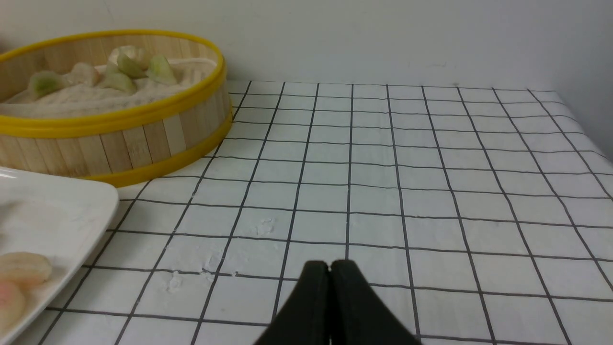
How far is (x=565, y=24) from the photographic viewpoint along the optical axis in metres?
0.527

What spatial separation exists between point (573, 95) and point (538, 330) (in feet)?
1.375

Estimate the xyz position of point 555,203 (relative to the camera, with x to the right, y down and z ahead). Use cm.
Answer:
(20.9, 2.0, 38.1)

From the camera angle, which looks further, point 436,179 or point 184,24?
point 184,24

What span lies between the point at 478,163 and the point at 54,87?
0.484 m

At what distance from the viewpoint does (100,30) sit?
58.2cm

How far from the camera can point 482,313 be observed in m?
0.286

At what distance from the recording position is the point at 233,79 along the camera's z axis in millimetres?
613

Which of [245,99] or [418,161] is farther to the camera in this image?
[245,99]

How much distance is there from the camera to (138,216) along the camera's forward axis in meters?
0.371

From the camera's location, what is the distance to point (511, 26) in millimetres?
534

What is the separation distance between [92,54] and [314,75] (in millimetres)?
285

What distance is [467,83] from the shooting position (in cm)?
58.3

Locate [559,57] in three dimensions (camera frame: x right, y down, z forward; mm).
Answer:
(308, -155, 552)

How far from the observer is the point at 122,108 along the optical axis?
0.475 m

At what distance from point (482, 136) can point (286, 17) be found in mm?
281

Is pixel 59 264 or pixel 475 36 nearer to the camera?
pixel 59 264

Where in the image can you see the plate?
(58, 211)
